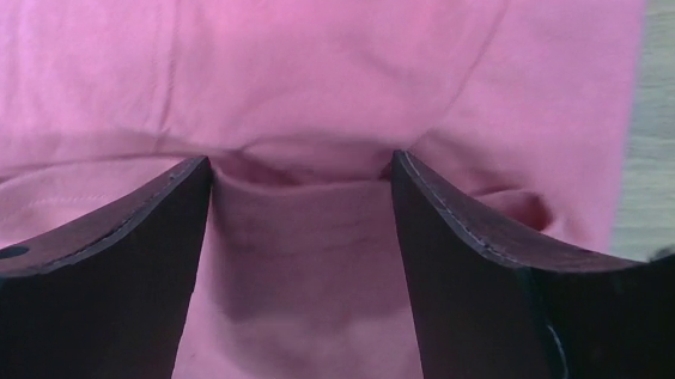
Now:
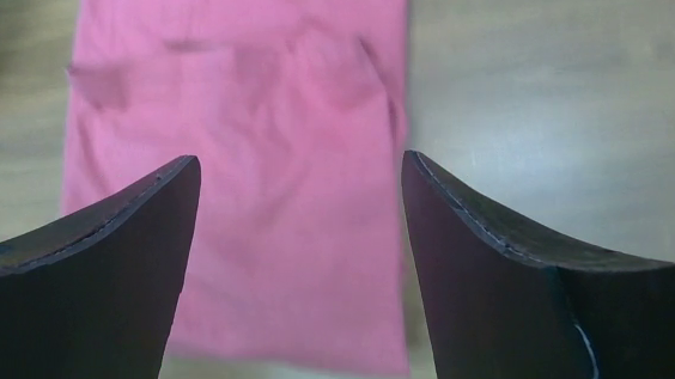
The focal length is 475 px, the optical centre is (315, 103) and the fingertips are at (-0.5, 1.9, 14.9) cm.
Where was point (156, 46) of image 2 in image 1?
[97, 142]
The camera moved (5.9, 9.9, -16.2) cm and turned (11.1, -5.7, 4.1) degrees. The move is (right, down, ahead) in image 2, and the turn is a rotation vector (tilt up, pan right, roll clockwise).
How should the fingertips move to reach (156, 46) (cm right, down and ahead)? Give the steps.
In image 1: (97, 142)
Lens distortion: small
Corrected for the turn = (97, 142) rotated by (-11.1, 5.7, -4.1) degrees = (152, 248)
Disparity in y = 248 − 46 = 202 px
Pixels from centre = 248 − 103 = 145 px
Depth = (focal length × move down − pixels from centre × move ahead) ÷ disparity = (475 × 9.9 − 145 × (-16.2)) ÷ 202 = (4702.5 − (-2349)) ÷ 202 = 7051.5 ÷ 202 = 34.9 cm
Right of the camera ≈ -11.8 cm
Down from the camera ≈ -4.3 cm
Offset = (right, down, depth) − fingertips = (-11.8, -4.3, 34.9) − (-0.5, 1.9, 14.9) = (-11.3, -6.2, 20.0) cm
If I closed now, would that point be between the fingertips? no
